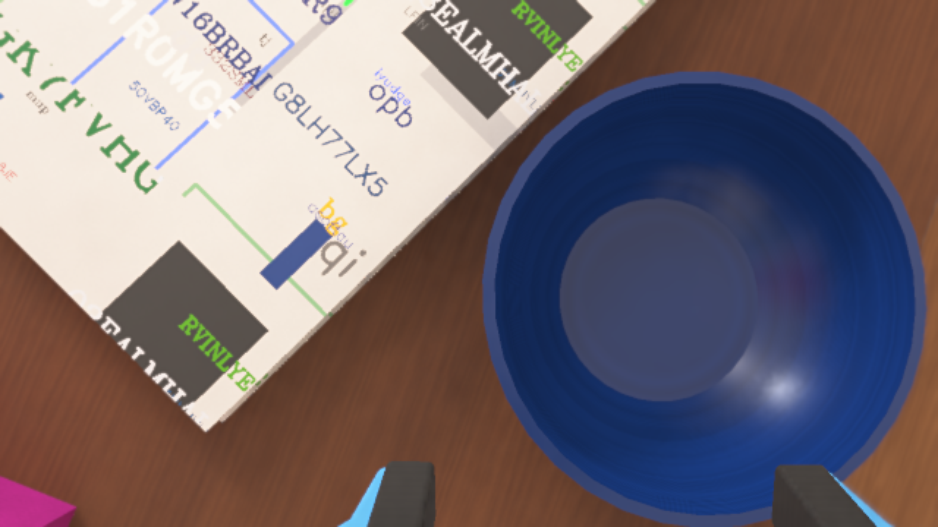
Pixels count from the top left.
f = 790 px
lateral delta fingertips to the spot at pixel (528, 510)
I need it in cm.
=> left: 1.1
lateral delta fingertips to the bowl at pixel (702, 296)
I need it in cm.
=> right: 4.1
lateral delta fingertips to the spot at pixel (31, 246)
I need it in cm.
=> left: 14.2
Would the tool's pointing direction hit within 3 cm of the spot at pixel (589, 482)?
=> Yes
Along the tool's pointing axis, how far past the tip is the spot at pixel (589, 482) (cm)? Digits only.
=> 3.9
In the hand cam, gripper up or down to aim squarely at the spot at pixel (31, 246)?
=> up
